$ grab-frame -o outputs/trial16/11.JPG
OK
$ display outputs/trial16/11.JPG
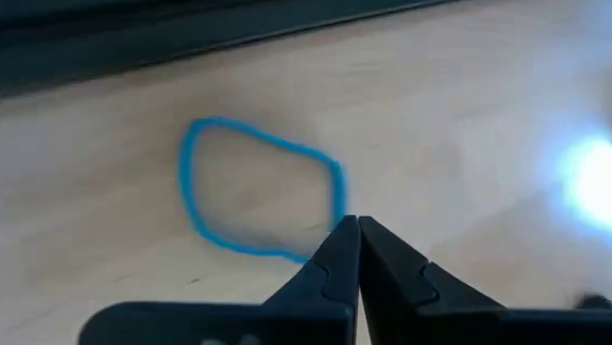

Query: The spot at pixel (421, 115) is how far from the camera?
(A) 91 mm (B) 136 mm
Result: B
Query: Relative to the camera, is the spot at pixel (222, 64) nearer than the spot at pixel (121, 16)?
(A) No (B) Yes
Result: A
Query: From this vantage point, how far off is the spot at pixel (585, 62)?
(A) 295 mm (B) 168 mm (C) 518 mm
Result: B
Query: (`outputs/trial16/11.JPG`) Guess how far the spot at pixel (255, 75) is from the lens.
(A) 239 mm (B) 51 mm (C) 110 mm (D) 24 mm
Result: C
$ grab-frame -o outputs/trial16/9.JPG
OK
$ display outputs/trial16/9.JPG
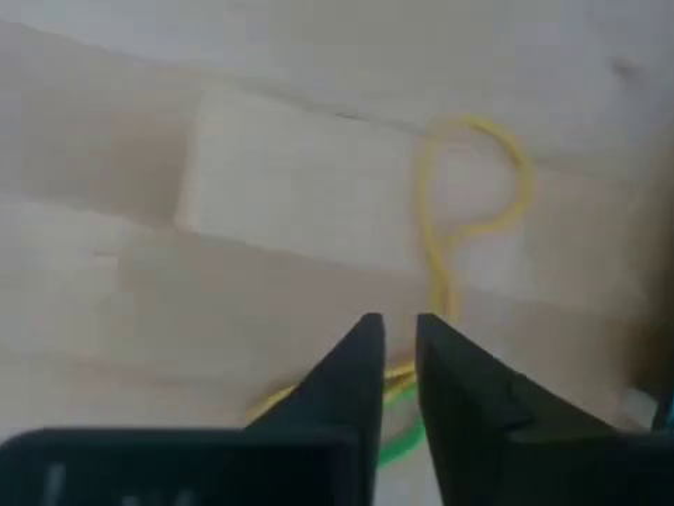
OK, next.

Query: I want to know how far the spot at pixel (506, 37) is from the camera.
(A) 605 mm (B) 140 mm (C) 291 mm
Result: B
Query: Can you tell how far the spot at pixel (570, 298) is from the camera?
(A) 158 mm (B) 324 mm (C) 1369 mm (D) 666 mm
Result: A
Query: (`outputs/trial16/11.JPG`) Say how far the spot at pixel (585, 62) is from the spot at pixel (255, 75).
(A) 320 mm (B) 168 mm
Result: B
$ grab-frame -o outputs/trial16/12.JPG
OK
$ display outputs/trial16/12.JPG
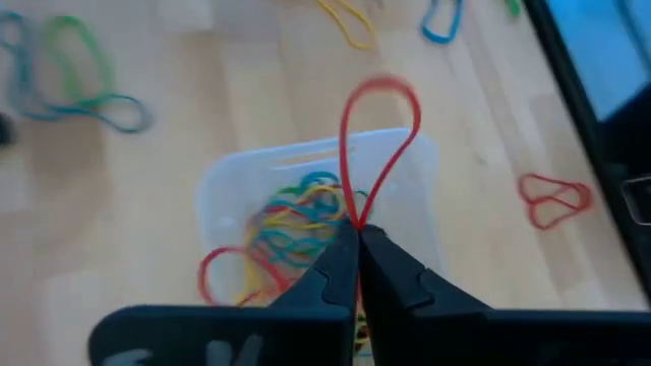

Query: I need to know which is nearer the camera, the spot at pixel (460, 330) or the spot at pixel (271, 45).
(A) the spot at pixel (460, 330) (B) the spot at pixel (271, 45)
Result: A
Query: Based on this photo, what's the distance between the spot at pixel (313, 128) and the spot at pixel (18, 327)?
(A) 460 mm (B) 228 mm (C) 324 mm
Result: B
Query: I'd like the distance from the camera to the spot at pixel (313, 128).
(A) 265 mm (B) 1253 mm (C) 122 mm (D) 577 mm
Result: A
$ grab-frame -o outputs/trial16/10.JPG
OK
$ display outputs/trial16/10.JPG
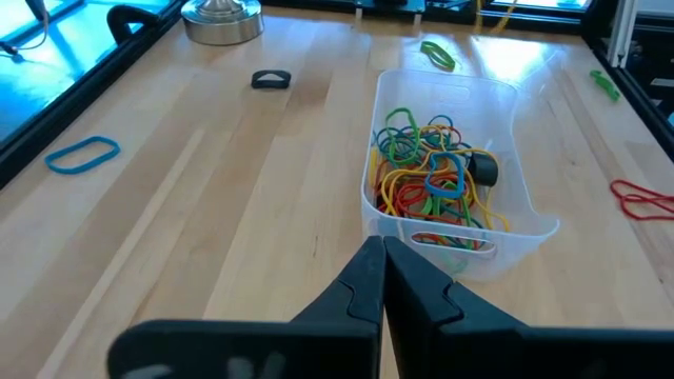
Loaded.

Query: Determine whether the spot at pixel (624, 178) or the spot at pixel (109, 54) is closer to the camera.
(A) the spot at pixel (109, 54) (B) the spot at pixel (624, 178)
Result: B
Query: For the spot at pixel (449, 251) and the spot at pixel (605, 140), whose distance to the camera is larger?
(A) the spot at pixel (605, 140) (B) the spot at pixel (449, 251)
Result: A
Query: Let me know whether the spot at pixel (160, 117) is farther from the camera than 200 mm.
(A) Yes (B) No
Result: A
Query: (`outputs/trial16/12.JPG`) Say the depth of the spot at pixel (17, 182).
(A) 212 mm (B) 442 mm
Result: A
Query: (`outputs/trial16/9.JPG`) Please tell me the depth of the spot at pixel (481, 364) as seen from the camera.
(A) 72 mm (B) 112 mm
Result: A
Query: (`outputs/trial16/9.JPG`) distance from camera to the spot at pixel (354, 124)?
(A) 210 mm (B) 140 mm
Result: B
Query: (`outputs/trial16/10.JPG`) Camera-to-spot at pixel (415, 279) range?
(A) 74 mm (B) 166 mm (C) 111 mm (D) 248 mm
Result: A
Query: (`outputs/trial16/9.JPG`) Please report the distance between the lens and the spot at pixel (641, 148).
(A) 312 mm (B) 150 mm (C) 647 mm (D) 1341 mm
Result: B
